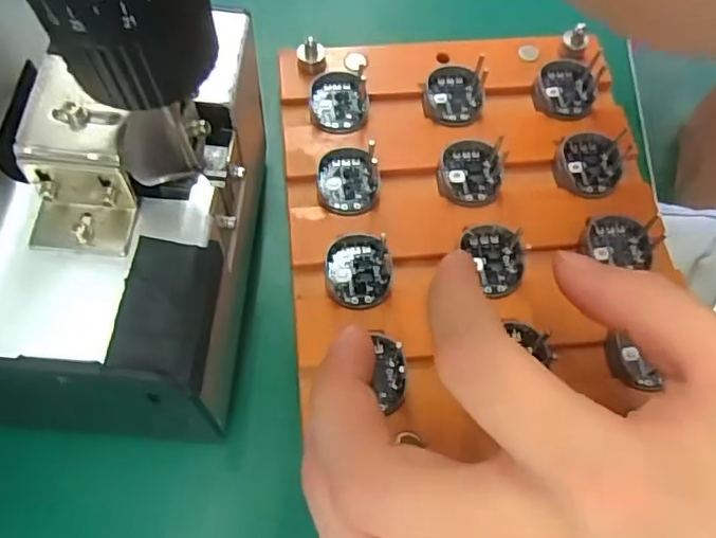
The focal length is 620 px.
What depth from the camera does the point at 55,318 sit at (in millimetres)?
155

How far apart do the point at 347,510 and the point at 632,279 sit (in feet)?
0.348

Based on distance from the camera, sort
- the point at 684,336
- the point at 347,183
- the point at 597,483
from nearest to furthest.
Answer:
the point at 597,483, the point at 684,336, the point at 347,183

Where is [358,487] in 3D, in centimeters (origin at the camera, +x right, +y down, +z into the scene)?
(0.0, 5.2, 14.6)

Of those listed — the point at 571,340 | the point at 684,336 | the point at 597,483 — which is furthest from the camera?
the point at 571,340

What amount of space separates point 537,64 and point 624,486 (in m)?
0.204

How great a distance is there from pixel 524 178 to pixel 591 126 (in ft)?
0.133

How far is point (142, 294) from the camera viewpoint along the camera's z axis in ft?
0.513

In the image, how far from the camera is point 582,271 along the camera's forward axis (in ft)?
0.619

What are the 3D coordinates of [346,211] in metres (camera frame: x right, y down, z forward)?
(-0.005, -0.023, 0.246)

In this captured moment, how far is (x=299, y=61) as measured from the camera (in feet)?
0.892

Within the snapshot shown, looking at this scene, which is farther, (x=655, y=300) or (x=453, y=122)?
(x=453, y=122)

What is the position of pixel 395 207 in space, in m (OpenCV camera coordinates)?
(0.015, -0.025, 0.251)

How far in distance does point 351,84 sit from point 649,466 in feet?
0.638

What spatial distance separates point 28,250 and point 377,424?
0.328 ft

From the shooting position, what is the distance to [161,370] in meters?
0.149

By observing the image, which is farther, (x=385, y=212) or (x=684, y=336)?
(x=385, y=212)

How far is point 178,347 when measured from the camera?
153 millimetres

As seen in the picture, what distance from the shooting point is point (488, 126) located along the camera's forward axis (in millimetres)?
266

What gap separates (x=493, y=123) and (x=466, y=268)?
0.344 ft

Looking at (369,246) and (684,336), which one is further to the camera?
(369,246)

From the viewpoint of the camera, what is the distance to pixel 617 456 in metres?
0.141

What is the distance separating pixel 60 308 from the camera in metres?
0.155
